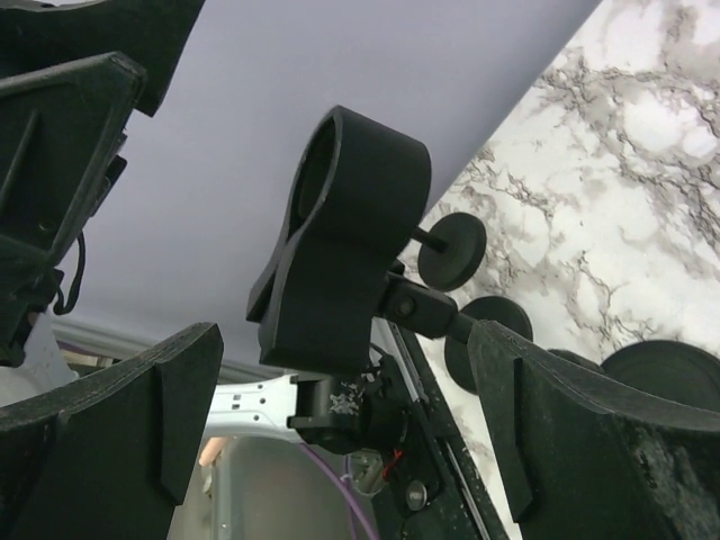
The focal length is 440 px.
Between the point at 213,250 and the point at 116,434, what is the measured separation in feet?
2.050

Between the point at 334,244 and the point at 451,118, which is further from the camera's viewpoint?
the point at 451,118

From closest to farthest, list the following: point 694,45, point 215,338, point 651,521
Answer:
1. point 651,521
2. point 215,338
3. point 694,45

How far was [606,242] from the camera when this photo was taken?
0.417 m

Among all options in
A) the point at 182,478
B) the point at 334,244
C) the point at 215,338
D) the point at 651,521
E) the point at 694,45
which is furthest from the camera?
the point at 694,45

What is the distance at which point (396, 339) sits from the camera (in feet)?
2.036

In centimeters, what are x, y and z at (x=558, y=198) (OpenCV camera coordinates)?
(21.4, -8.1, 48.1)

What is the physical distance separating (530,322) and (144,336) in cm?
60.9

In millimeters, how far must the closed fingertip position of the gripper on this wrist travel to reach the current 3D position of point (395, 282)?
49

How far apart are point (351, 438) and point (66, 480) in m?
0.424

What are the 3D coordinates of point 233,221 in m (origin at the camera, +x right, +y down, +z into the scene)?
(-0.193, -0.076, 0.657)

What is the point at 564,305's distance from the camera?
0.429m

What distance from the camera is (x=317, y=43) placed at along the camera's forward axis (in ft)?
1.766

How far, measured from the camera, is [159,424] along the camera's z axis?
103 mm

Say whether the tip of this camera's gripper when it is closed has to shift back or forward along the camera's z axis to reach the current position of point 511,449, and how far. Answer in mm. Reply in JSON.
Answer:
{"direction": "back", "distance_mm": 39}

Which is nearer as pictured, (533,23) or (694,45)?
(694,45)

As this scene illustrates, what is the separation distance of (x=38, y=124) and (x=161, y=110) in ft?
1.452

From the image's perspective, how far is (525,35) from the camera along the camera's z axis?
1.907ft

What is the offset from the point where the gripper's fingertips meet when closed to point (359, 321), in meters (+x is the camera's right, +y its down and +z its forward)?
(0.005, 0.000, 0.030)

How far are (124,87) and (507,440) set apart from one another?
161 millimetres

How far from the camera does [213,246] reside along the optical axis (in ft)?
2.216

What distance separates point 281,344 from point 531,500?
10.1 centimetres

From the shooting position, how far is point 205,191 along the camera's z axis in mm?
621

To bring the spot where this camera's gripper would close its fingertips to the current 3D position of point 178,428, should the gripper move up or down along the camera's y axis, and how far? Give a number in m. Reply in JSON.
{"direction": "down", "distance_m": 0.021}

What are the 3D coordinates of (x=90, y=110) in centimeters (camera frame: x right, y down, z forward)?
(-9.4, -5.6, 15.0)

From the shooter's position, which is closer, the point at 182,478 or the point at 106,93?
the point at 182,478

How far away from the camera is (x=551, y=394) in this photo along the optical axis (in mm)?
86
